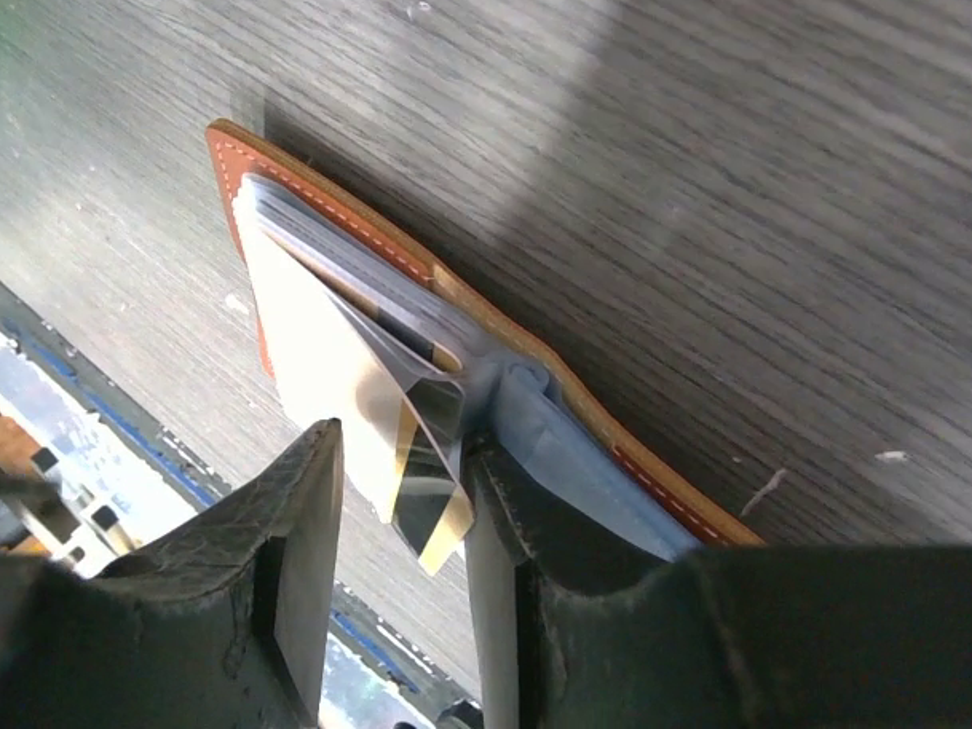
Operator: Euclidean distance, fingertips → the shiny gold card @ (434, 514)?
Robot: 1.8 cm
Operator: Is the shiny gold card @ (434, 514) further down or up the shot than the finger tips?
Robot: down
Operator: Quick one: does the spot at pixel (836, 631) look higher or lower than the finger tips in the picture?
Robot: lower
